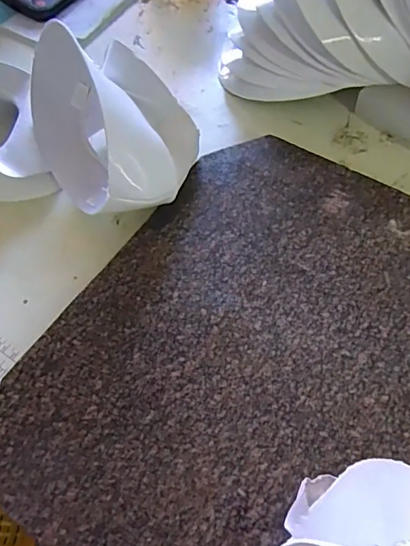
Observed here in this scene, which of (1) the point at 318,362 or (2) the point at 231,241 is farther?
(2) the point at 231,241

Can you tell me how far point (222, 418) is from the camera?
0.283 m

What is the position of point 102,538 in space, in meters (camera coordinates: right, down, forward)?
(-0.058, 0.153, 0.256)

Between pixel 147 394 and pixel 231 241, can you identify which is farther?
pixel 231 241

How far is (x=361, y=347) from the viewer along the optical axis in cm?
29.7

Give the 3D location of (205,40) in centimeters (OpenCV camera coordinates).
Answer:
(0.1, -25.3, 50.7)

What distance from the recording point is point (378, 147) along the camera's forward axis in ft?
1.325

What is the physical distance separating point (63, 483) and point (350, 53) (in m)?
0.378

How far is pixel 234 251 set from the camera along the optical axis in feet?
1.131

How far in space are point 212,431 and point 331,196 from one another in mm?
204

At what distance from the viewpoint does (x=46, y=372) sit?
31.1 cm

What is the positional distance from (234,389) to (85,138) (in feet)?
0.798

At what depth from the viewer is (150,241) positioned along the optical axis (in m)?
0.356

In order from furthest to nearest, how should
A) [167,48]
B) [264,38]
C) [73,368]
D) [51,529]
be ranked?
[167,48], [264,38], [73,368], [51,529]

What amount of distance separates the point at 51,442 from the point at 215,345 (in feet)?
0.394

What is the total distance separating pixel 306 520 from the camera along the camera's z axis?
6.61 inches

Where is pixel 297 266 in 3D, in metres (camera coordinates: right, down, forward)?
(0.069, -0.004, 0.333)

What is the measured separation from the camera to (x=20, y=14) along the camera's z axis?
1.750 feet

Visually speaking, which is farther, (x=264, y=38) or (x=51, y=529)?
(x=264, y=38)

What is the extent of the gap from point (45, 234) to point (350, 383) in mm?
272

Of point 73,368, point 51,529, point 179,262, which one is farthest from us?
point 179,262

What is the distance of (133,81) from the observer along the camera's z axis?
1.125 feet

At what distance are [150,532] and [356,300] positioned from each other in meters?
0.199
